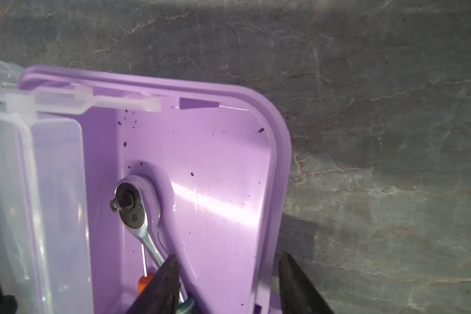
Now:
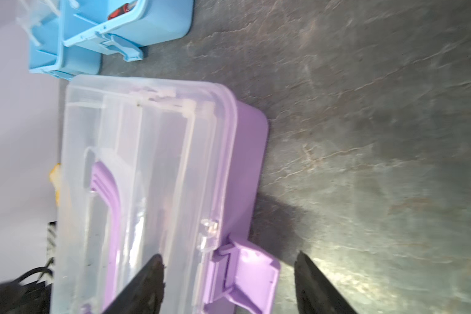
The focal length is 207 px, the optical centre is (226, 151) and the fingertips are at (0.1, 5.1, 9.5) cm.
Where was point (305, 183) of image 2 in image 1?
[290, 197]
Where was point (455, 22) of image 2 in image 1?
out of view
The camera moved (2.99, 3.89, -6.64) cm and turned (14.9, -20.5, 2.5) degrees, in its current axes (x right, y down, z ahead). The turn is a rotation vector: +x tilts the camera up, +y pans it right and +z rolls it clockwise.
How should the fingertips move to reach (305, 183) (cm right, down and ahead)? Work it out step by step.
Same point in image 1: (290, 197)
Lens distortion: small
Without the rotation = (290, 197) rotated by (-14.9, 20.5, -2.5) degrees = (405, 272)
Shift in x = 405 - 305 = 100 px
Pixels from centre = 405 - 226 = 179 px
Depth = (focal length · move right - pixels from centre · move ahead) / shift = (207 · 2.99 - 179 · (-6.64)) / 100 = (618.93 - (-1188.56)) / 100 = 1807.49 / 100 = 18.1 cm
Right of the camera = (x - centre x) · depth / focal length = (305 - 226) · 18.1 / 207 = 6.9 cm
Down from the camera = (y - centre y) · depth / focal length = (183 - 151) · 18.1 / 207 = 2.8 cm
Offset = (right, down, depth) - fingertips = (6.9, 2.8, 18.1) - (0.1, 5.1, 9.5) = (6.8, -2.3, 8.6) cm
Would closing now pinch that exact spot? no
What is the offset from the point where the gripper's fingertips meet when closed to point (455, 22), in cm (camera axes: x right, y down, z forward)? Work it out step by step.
Same point in image 1: out of view, so can't triangulate
Depth by eye ≈ 12.8 cm
Right of the camera ≈ 14.3 cm
Down from the camera ≈ -7.5 cm
Offset = (right, down, depth) - fingertips = (14.3, -7.5, 12.8) - (0.1, 5.1, 9.5) = (14.2, -12.6, 3.3) cm
Would closing now pinch that exact spot? no
